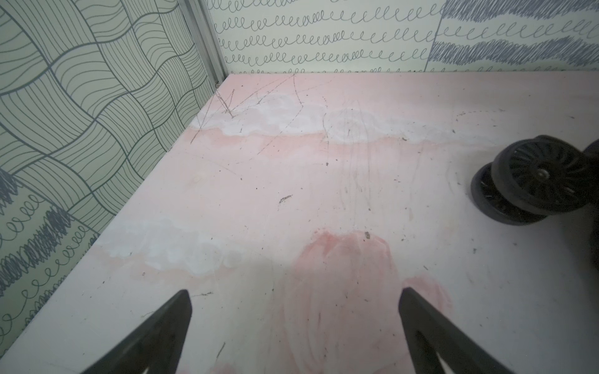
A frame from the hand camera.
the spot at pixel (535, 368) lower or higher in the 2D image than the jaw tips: lower
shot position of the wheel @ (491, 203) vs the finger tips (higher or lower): higher
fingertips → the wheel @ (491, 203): 176 mm
